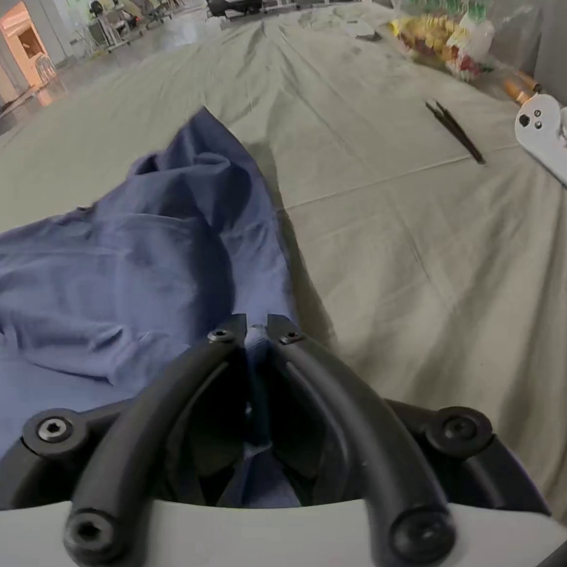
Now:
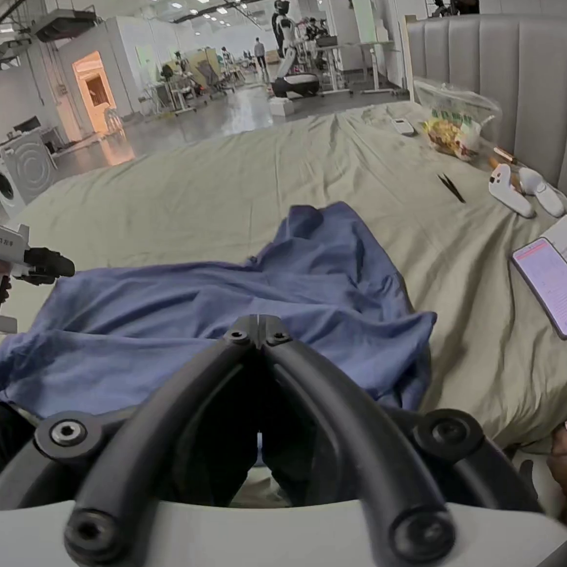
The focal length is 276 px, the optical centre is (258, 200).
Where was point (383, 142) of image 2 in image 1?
[326, 50]
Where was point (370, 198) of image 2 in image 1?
[298, 151]
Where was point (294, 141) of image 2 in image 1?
[198, 60]
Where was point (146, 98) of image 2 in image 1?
[78, 39]
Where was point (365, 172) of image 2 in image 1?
[292, 99]
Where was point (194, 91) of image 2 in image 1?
[128, 24]
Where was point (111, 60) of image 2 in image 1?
[38, 8]
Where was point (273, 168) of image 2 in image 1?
[154, 106]
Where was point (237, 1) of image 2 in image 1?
out of view
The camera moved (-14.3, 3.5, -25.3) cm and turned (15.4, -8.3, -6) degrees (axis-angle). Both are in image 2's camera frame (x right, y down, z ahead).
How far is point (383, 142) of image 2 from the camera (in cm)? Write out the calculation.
In image 1: (326, 50)
Lens distortion: too large to triangulate
Estimated depth ≈ 73.2 cm
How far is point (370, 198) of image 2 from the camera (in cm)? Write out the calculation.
In image 1: (298, 151)
Lens distortion: too large to triangulate
Estimated depth ≈ 51.4 cm
